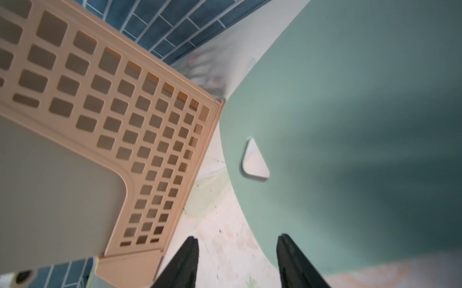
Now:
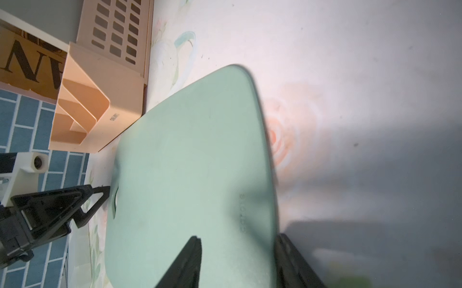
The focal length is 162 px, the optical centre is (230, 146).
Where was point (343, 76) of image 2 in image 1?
out of view
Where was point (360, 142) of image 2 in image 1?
out of view
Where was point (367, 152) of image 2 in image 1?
out of view
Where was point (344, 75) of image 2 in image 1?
out of view
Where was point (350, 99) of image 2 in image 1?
out of view
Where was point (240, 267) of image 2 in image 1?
out of view
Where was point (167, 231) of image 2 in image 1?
out of view
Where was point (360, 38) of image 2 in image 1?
out of view
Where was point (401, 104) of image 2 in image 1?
out of view
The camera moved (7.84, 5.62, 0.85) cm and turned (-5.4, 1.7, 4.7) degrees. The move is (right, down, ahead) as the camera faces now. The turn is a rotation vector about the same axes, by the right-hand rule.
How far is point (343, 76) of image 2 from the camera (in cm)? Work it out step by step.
Match in image 1: out of view, so can't triangulate
Depth ≈ 8.8 cm
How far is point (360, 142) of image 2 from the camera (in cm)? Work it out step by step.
Match in image 1: out of view, so can't triangulate
Depth ≈ 8.0 cm
